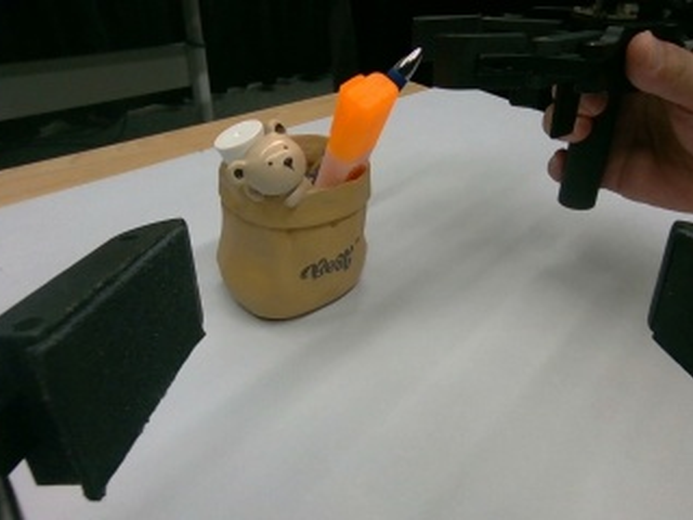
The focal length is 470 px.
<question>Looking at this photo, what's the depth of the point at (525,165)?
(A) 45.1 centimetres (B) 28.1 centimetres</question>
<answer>A</answer>
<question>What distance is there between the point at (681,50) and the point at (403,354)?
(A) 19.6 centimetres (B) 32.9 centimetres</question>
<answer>A</answer>
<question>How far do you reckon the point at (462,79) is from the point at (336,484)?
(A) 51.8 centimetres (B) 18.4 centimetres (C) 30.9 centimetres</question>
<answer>B</answer>
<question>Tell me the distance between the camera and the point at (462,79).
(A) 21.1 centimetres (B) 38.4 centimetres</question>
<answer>A</answer>
